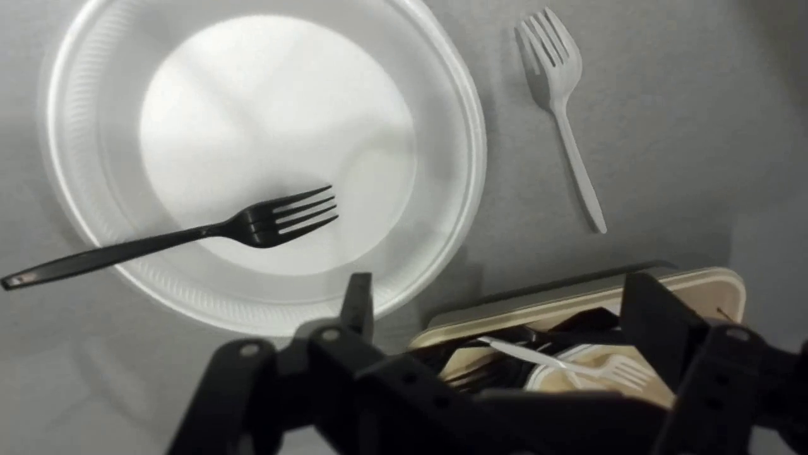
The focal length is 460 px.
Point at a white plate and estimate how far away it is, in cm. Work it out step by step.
Position in the image: (225, 105)
Edge pixels: (51, 168), (485, 168)
Apparent size = 485 - 51 = 434 px
Physical size ≈ 22.6 cm
Distance from the camera = focal length × physical size / apparent size = 460 × 22.6 / 434 = 24.0 cm
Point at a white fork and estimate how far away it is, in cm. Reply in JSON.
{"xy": [621, 370], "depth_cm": 34.1}
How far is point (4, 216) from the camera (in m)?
0.267
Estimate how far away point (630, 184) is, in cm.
30.1
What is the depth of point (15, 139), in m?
0.248
